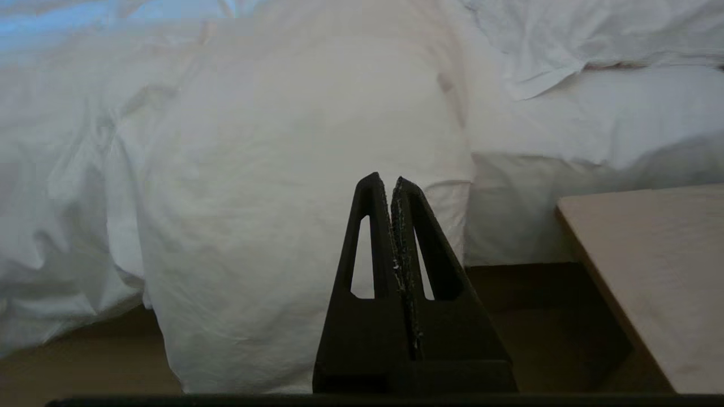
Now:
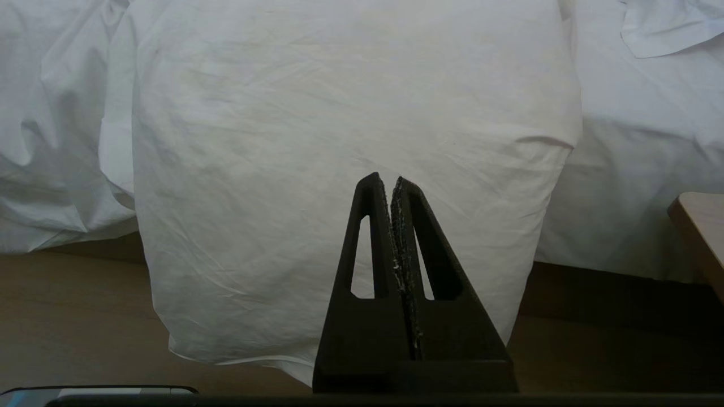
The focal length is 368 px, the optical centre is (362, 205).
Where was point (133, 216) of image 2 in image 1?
[139, 293]
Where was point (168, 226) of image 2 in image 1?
[176, 298]
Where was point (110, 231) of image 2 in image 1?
[116, 310]
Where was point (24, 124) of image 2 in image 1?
[35, 236]
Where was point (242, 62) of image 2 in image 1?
[217, 165]
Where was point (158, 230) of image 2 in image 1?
[168, 303]
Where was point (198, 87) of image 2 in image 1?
[186, 189]
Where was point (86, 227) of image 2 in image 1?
[95, 310]
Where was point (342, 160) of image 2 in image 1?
[304, 224]
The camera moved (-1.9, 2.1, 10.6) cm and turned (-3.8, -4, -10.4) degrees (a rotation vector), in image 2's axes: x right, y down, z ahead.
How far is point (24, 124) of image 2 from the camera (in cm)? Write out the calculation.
Same point in image 1: (35, 236)
Lens distortion: small
With the camera's turn undone = (35, 236) rotated by (3.8, 4, 10.4) degrees = (80, 157)
Parallax in x = 80 − 24 = 56 px
Pixels from centre = 80 − 362 = -282 px
Depth = (focal length × move right − pixels from centre × move ahead) ÷ parallax = (368 × (-1.9) − (-282) × 10.6) ÷ 56 = (-699.2 − (-2989.2)) ÷ 56 = 2290 ÷ 56 = 40.9 cm
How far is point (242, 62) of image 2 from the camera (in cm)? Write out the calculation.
Same point in image 1: (217, 165)
Lens distortion: small
With the camera's turn undone = (217, 165) rotated by (3.8, 4, 10.4) degrees = (256, 118)
Parallax in y = 118 − 62 = 56 px
Pixels from centre = 118 − 205 = -87 px
Depth = (focal length × move down − pixels from centre × move ahead) ÷ parallax = (368 × 2.1 − (-87) × 10.6) ÷ 56 = (772.8 − (-922.2)) ÷ 56 = 1695 ÷ 56 = 30.3 cm
